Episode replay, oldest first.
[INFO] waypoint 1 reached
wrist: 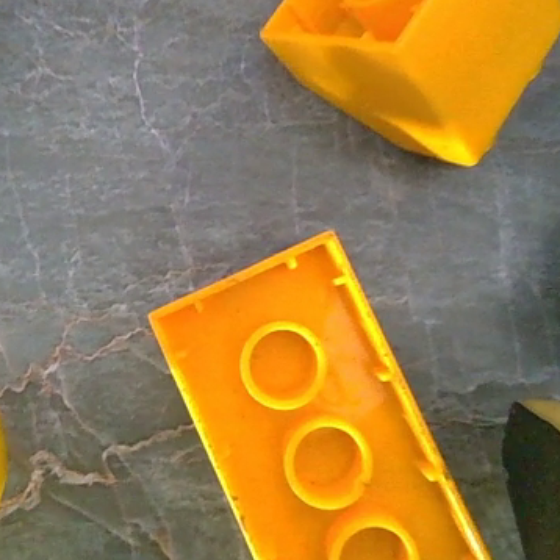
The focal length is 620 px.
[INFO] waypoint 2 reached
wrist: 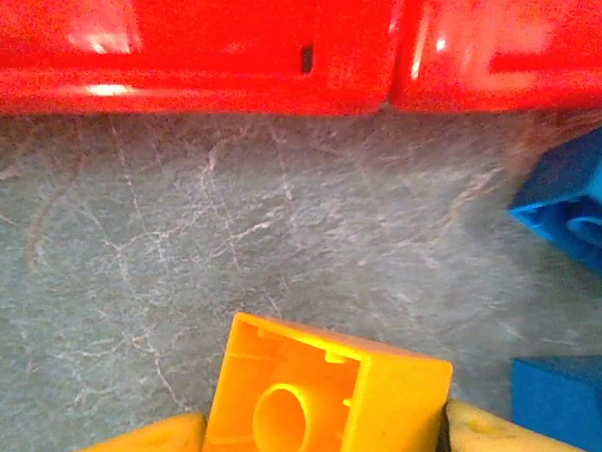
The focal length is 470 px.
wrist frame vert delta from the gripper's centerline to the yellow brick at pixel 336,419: up: 1.2 cm
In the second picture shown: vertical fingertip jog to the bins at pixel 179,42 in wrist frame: up: 7.0 cm
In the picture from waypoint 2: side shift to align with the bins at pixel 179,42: left: 2.4 cm
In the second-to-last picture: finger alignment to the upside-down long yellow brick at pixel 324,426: right: 1.2 cm and up: 0.2 cm
